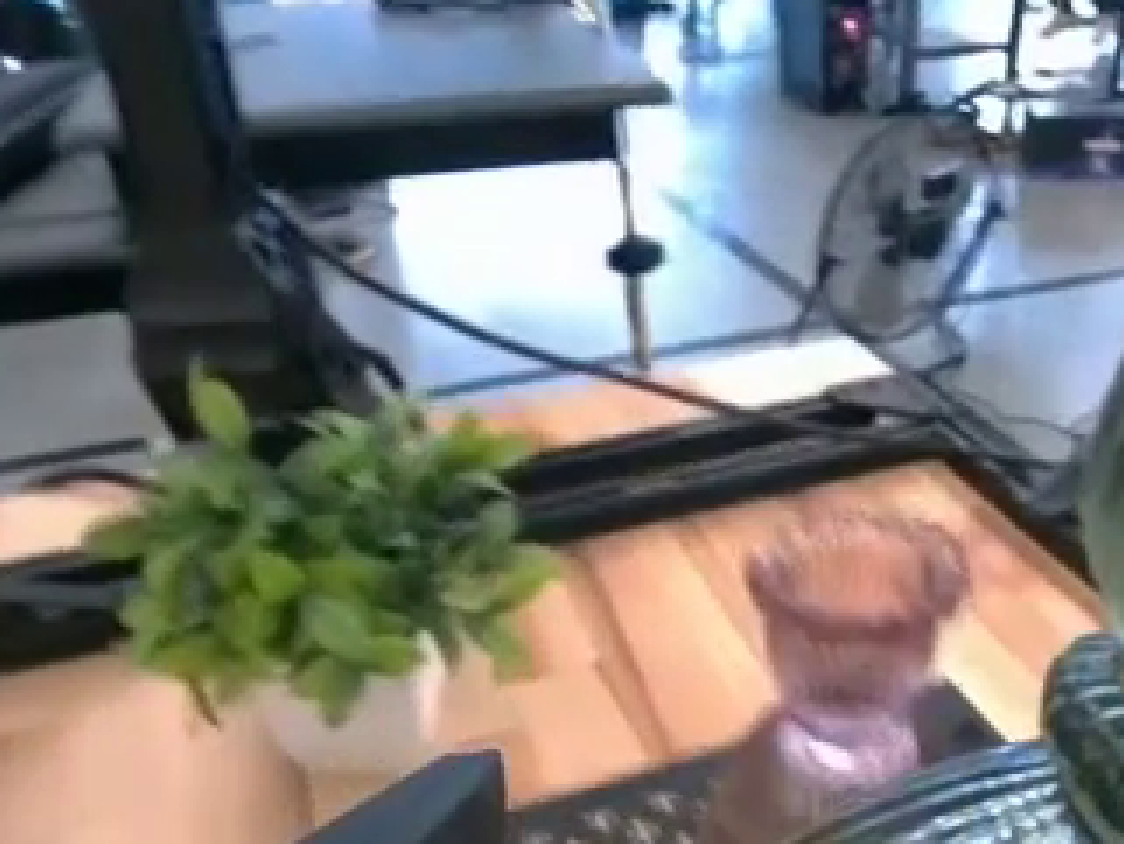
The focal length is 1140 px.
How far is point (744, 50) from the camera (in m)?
5.076
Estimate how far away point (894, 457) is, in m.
0.672
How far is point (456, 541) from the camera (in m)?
0.424
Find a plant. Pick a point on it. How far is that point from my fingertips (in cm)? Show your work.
Where the fingertips would meet: pixel (836, 789), depth ≈ 10.9 cm
Plant: pixel (334, 555), depth ≈ 39.9 cm
Ahead = object depth - fingertip depth = 39.9 - 10.9 = 29.0 cm
Right of the fingertips ≈ -14.8 cm
Down from the fingertips ≈ -3.3 cm
Total distance = √(ahead² + right² + down²) = √(29.0² + (-14.8)² + (-3.3)²) = 32.7 cm
